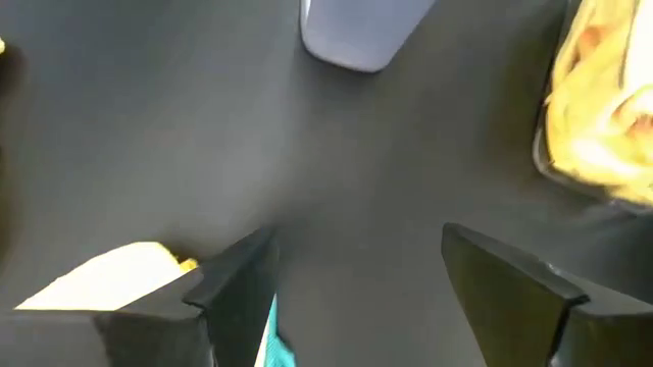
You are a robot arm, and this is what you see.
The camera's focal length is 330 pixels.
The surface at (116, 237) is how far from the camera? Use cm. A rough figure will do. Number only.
25
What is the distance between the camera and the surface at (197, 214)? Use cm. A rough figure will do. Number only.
26
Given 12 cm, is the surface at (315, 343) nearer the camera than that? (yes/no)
no
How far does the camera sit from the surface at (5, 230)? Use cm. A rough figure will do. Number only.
24
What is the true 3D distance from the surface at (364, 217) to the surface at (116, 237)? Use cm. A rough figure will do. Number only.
19
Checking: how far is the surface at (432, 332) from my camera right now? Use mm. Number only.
280
